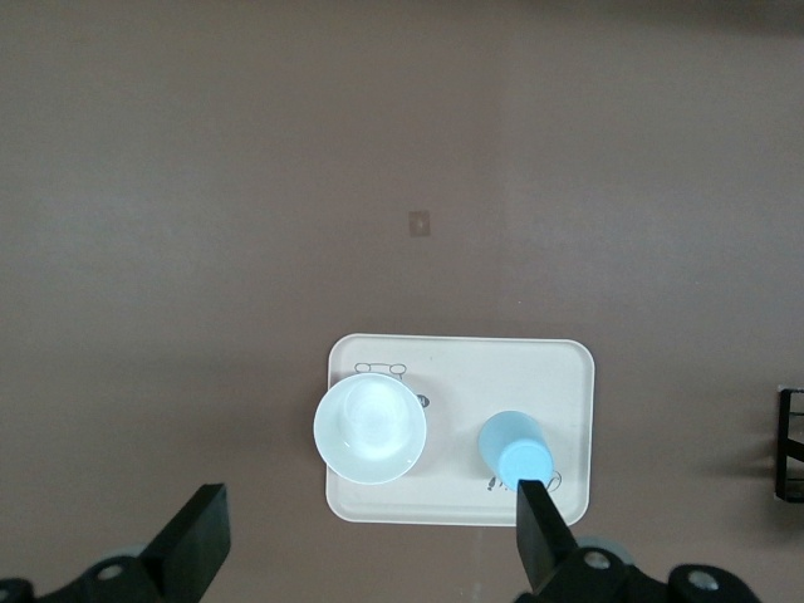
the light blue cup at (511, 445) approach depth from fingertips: 31 cm
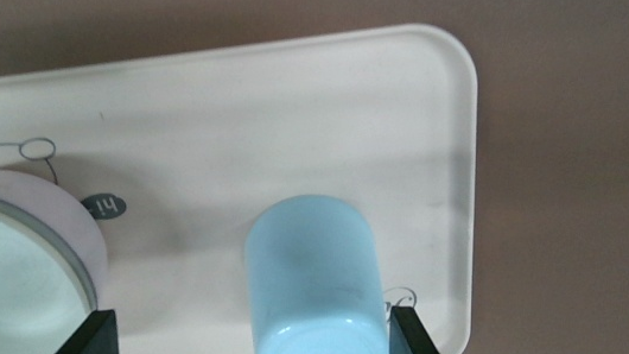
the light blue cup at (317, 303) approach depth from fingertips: 2 cm
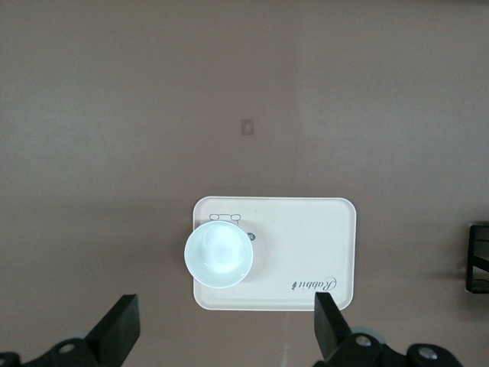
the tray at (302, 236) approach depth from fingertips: 40 cm
